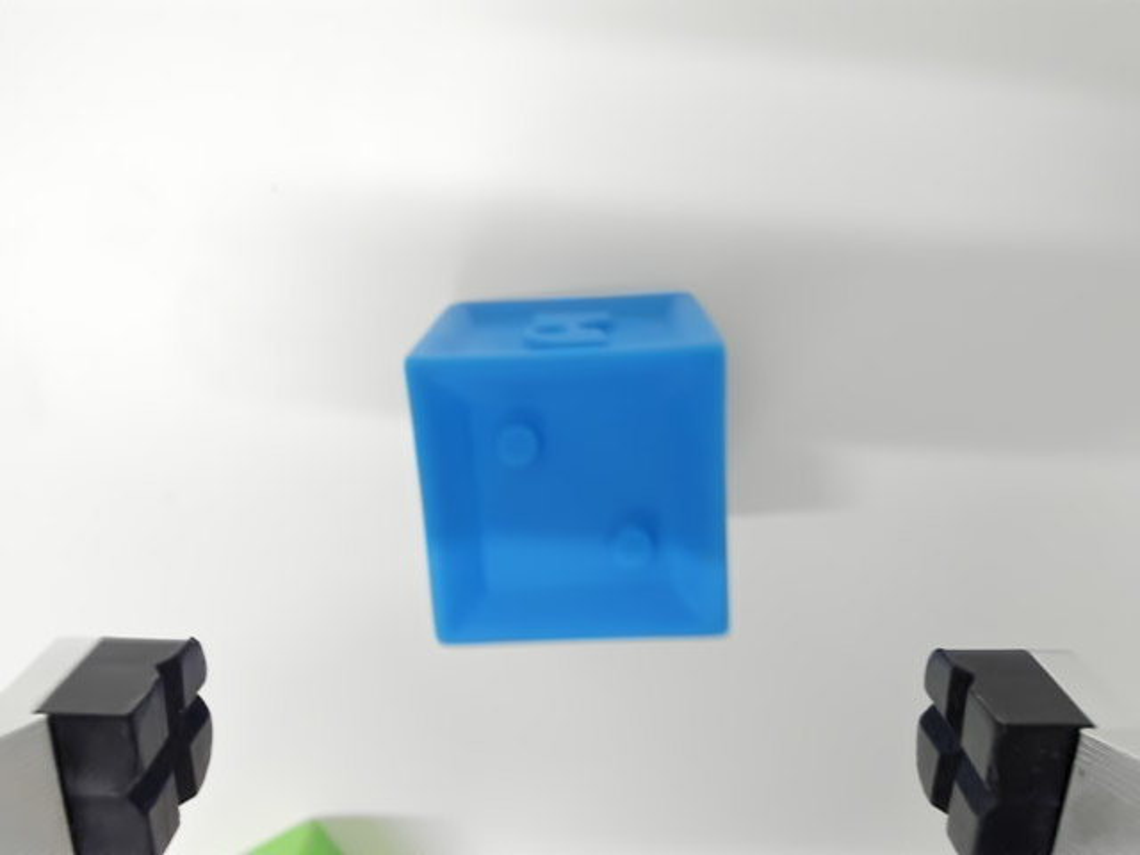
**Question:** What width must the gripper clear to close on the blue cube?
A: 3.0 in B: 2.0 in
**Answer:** B

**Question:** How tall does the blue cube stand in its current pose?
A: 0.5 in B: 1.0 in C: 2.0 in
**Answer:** C

